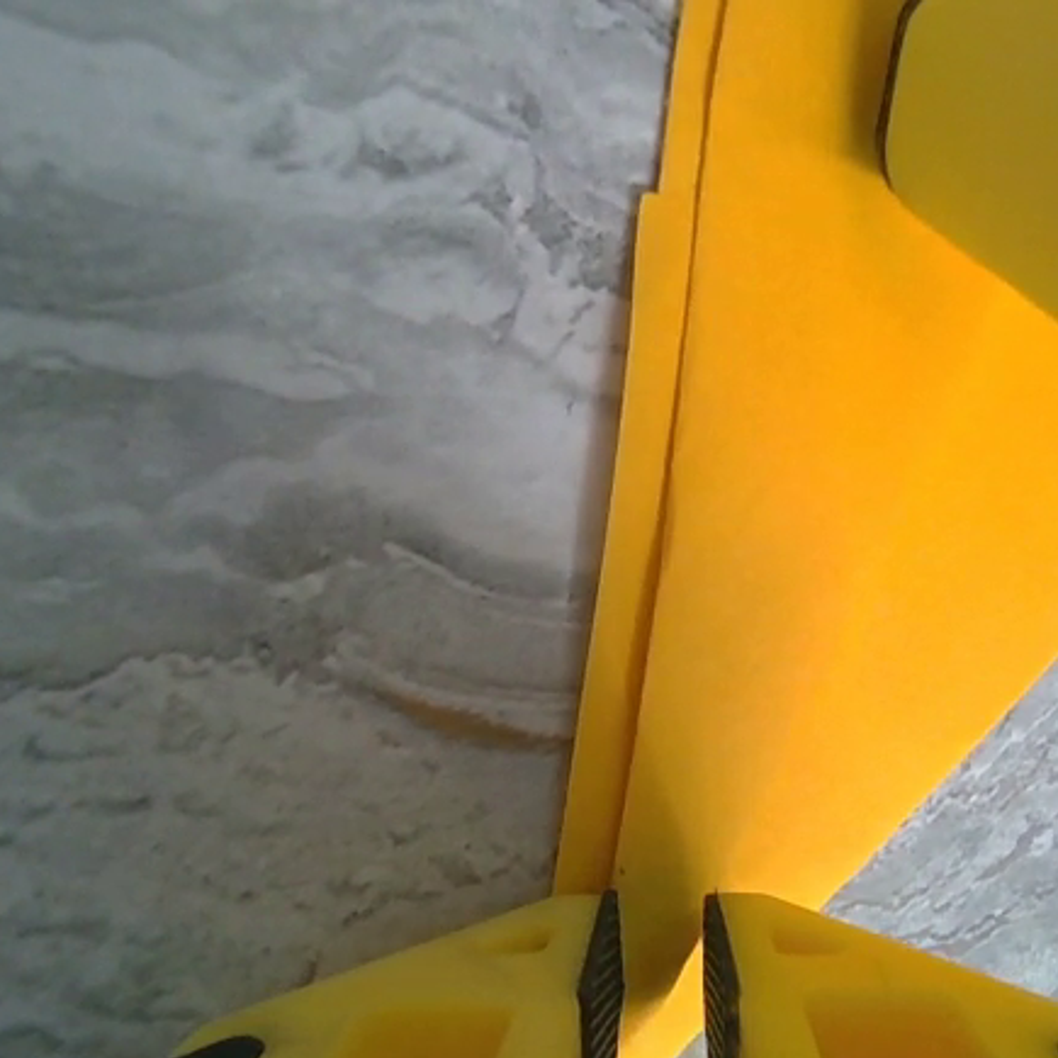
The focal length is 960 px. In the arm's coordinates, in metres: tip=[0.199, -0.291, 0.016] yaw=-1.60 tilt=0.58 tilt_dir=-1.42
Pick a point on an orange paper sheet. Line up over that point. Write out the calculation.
Orange paper sheet: at (886, 485)
Going straight down, the gripper lands at: (639, 922)
Error right in the image ≈ 0.029 m
Error up in the image ≈ 0.042 m
Image right, in the arm's axes = (cos(yaw), sin(yaw)) = (cos(-1.60), sin(-1.60)) = (-0.029, -1.000)
Image up, in the arm's axes = (-sin(yaw), cos(yaw)) = (1.000, -0.029)
Move = error right × image right + error up × image up = 0.029 × (-0.029, -1.000) + 0.042 × (1.000, -0.029) = (0.041, -0.030) m
New position = tip + move = (0.199, -0.291) + (0.041, -0.030) = (0.240, -0.321) m
Length of the move = √(0.041² + (-0.030)²) = 0.051 m
Lined up to begin with (within 0.02 m)? 0.051 ≥ 0.02, so no
